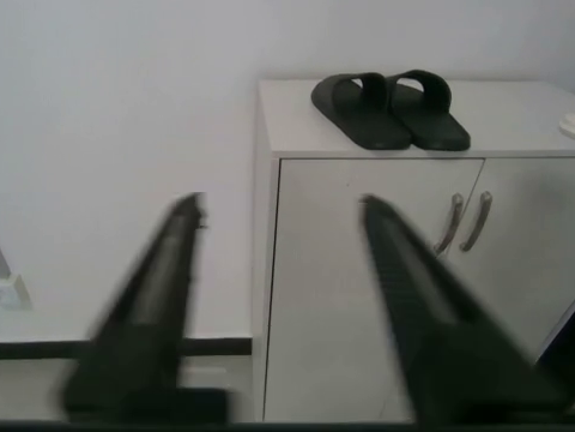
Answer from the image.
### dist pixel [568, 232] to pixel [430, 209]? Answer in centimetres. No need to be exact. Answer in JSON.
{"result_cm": 18}

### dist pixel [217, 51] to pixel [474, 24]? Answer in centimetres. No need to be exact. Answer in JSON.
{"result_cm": 36}

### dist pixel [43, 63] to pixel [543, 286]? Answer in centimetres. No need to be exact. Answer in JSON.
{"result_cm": 72}

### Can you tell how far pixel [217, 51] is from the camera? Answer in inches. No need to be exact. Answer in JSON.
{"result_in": 21}

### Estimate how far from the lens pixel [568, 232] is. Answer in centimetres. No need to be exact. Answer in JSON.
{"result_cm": 47}

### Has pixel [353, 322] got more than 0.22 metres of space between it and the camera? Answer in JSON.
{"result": true}

